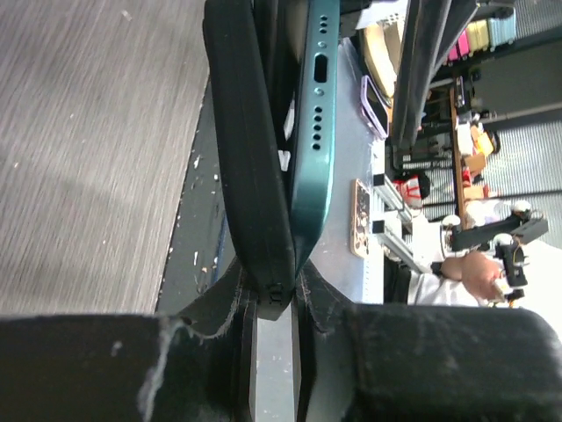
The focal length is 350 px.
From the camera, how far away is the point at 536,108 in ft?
12.224

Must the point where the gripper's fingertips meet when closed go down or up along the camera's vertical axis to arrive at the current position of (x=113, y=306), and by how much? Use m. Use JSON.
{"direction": "down", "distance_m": 0.051}

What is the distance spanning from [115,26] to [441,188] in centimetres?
403.4

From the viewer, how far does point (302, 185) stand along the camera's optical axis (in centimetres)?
8.4

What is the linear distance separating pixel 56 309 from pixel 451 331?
0.256 metres

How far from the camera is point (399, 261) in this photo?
3.166 feet

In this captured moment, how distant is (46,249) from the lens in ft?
0.728

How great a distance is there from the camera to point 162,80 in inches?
12.50

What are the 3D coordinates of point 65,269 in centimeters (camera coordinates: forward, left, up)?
(23.0, 14.6, -3.8)

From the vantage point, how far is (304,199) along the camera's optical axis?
84 millimetres

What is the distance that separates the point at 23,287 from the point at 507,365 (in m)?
0.254

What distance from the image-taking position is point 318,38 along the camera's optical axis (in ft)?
0.299

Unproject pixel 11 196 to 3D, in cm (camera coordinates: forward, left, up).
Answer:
(20.9, 16.6, 1.0)

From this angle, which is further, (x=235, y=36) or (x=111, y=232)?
(x=111, y=232)

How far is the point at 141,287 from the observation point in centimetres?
27.7

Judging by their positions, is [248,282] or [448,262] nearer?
[248,282]

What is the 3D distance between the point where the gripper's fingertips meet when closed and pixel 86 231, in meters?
0.166

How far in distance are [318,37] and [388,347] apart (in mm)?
84

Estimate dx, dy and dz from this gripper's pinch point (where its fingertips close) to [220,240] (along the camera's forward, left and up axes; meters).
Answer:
(0.209, 0.060, -0.010)

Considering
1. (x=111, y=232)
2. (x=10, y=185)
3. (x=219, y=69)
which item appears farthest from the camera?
(x=111, y=232)

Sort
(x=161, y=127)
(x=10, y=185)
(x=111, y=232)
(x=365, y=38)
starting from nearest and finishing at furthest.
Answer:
1. (x=10, y=185)
2. (x=111, y=232)
3. (x=161, y=127)
4. (x=365, y=38)

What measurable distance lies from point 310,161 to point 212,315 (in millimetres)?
42

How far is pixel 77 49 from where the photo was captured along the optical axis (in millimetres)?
253

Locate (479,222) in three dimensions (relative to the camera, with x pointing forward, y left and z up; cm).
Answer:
(238.0, -137.1, -6.9)

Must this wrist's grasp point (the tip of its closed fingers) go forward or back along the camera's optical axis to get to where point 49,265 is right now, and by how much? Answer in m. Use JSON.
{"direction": "forward", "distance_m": 0.073}

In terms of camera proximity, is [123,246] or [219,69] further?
[123,246]

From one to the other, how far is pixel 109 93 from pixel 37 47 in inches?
2.06
